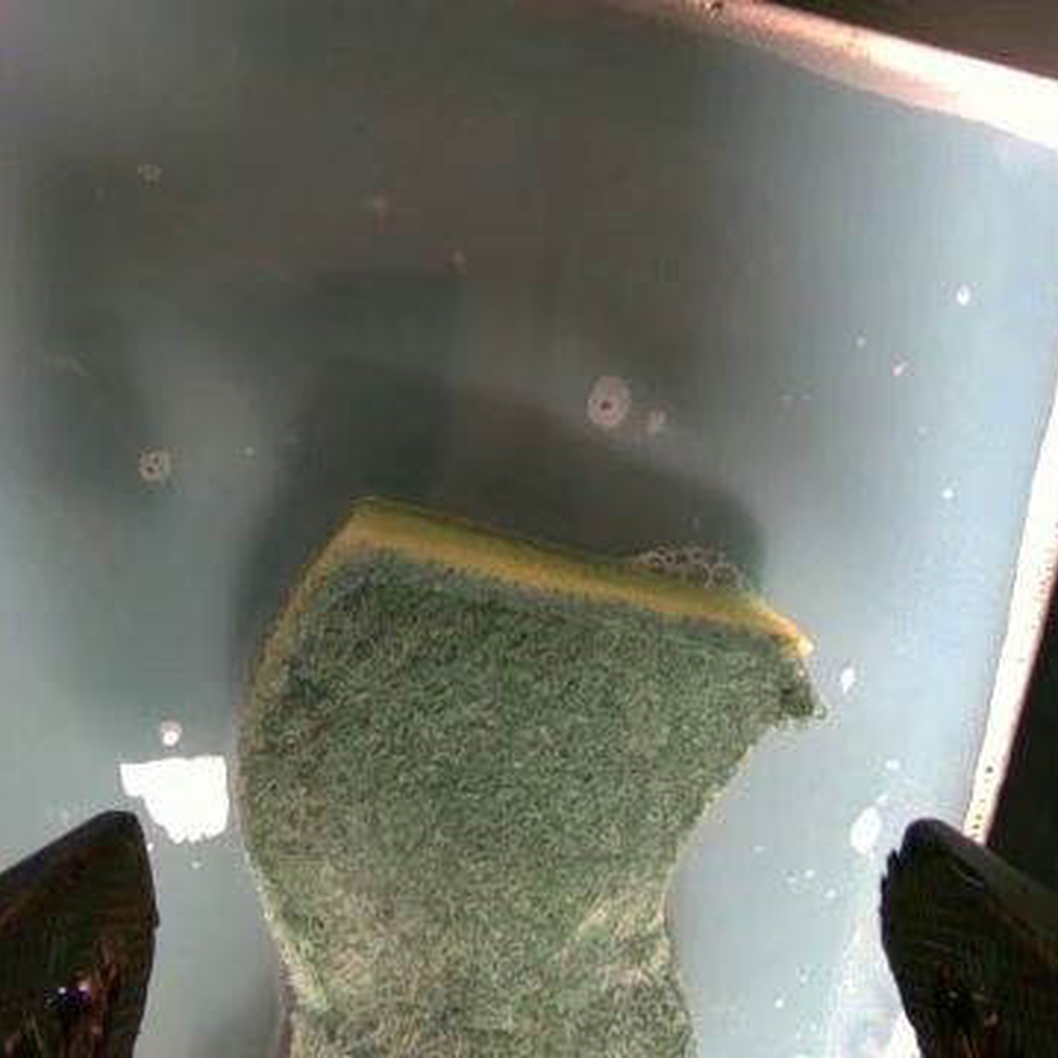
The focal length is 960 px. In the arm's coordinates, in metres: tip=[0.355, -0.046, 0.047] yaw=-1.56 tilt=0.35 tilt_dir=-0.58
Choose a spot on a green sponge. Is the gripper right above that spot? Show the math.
Green sponge: pixel (518, 703)
Spot straight below the gripper: (471, 759)
Error right in the image ≈ 0.006 m
Error up in the image ≈ 0.007 m
Image right, in the arm's axes = (cos(yaw), sin(yaw)) = (cos(-1.56), sin(-1.56)) = (0.011, -1.000)
Image up, in the arm's axes = (-sin(yaw), cos(yaw)) = (1.000, 0.011)
Move = error right * image right + error up * image up = 0.006 * (0.011, -1.000) + 0.007 * (1.000, 0.011) = (0.007, -0.006) m
Goal = tip + move = (0.355, -0.046) + (0.007, -0.006) = (0.362, -0.052) m
Distance to move = sqrt(0.007^2 + (-0.006)^2) = 0.009 m
Lined up (within 0.02 m)? 0.009 < 0.02, so yes
